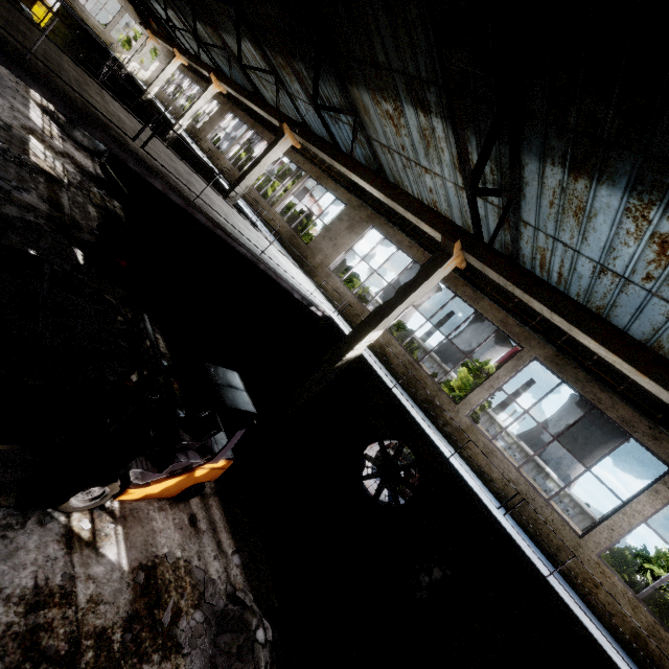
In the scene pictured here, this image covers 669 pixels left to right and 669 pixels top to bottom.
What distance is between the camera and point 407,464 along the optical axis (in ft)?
33.9

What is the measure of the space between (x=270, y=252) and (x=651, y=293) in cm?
925

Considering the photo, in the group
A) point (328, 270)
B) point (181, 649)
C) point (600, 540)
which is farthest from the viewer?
point (328, 270)

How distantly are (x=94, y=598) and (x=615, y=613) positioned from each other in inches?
392

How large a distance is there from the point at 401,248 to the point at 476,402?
255 inches

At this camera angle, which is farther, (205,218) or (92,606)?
(205,218)

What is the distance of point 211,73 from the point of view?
1956cm

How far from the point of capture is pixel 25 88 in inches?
677

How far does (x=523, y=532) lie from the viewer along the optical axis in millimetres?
8273

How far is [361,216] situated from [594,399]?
10726mm

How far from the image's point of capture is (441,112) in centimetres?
820

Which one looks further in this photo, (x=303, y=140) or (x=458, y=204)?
(x=303, y=140)

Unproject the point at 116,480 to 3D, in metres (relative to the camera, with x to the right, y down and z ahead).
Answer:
(-3.16, 2.11, 4.85)

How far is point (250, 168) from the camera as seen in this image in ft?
47.9

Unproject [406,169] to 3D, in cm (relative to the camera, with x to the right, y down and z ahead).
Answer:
(264, -607, 1234)

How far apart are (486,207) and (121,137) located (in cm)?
901

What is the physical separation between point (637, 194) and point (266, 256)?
24.4ft

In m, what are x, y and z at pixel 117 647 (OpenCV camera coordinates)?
(-2.65, 3.83, 4.09)

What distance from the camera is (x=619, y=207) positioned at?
6098 mm

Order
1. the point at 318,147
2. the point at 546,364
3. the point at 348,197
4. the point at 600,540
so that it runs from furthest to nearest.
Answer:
the point at 348,197
the point at 318,147
the point at 546,364
the point at 600,540

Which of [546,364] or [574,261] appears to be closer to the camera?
[574,261]

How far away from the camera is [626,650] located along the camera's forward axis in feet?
22.9

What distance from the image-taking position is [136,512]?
5500 millimetres
